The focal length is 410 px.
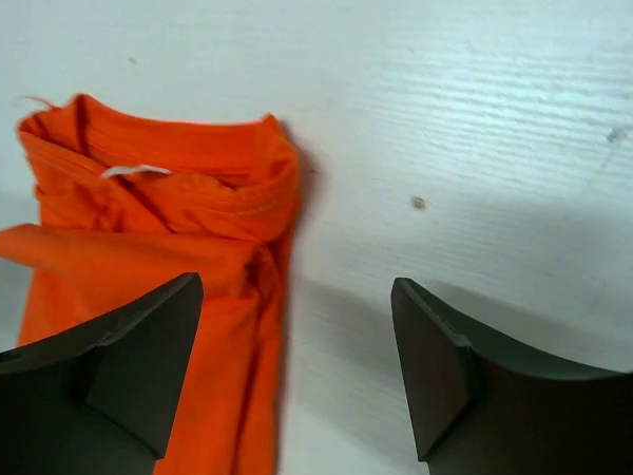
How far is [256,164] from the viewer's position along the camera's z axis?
0.709 feet

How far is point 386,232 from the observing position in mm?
196

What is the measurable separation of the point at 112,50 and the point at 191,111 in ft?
0.296

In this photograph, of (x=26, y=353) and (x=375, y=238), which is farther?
(x=375, y=238)

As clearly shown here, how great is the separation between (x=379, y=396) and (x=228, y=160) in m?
0.149

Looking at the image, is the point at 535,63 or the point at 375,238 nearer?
the point at 535,63

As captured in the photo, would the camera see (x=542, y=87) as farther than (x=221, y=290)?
No

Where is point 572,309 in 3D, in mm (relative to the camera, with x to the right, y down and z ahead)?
(100, 28, 160)

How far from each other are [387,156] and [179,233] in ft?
0.409

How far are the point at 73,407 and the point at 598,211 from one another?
0.570 ft

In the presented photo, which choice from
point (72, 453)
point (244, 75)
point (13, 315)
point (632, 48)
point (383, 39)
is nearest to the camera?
point (72, 453)

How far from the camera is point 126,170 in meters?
0.258

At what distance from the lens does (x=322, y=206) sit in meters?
0.212

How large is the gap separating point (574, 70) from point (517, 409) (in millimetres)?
143

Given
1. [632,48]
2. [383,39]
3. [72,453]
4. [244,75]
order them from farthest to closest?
[244,75] → [383,39] → [632,48] → [72,453]

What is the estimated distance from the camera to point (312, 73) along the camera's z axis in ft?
0.684

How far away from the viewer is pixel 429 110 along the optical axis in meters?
0.181

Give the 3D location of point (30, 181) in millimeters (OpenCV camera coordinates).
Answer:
(-250, -49, 355)

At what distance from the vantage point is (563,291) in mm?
161

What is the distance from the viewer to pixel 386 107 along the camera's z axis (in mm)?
191

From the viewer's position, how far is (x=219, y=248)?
206mm

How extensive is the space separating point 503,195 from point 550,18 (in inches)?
2.67

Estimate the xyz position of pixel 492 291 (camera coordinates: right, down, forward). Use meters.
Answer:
(0.074, 0.023, 0.174)
